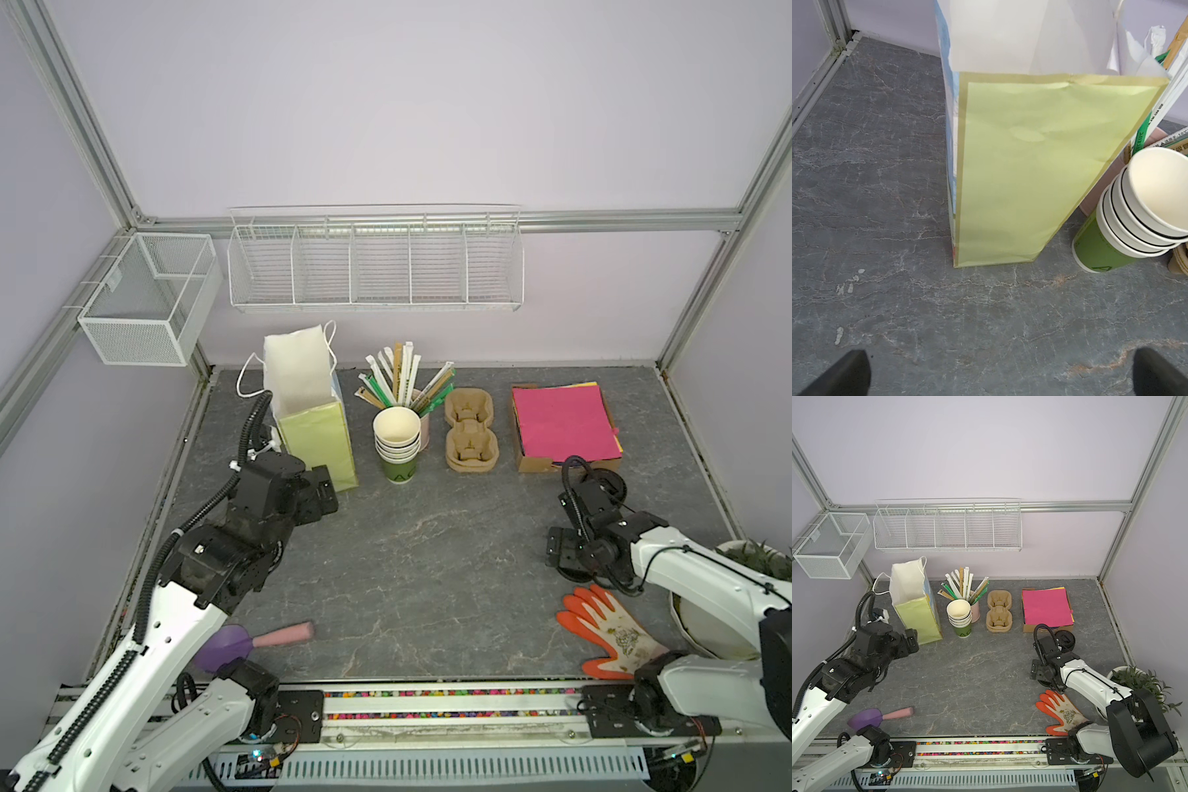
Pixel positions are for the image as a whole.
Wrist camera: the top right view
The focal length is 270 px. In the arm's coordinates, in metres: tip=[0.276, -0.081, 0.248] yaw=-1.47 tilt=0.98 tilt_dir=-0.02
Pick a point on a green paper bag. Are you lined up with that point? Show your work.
Green paper bag: pixel (1034, 165)
Where the gripper would land if it went straight down: (955, 373)
Error right in the image: about 0.035 m
Error up in the image: about 0.113 m
Image right, in the arm's axes = (cos(yaw), sin(yaw)) = (cos(-1.47), sin(-1.47)) = (0.101, -0.995)
Image up, in the arm's axes = (-sin(yaw), cos(yaw)) = (0.995, 0.101)
Move = error right * image right + error up * image up = 0.035 * (0.101, -0.995) + 0.113 * (0.995, 0.101) = (0.116, -0.023) m
New position = tip + move = (0.276, -0.081) + (0.116, -0.023) = (0.392, -0.104) m
Length of the move = sqrt(0.116^2 + (-0.023)^2) = 0.118 m
Lined up (within 0.02 m)? 0.118 >= 0.02, so no
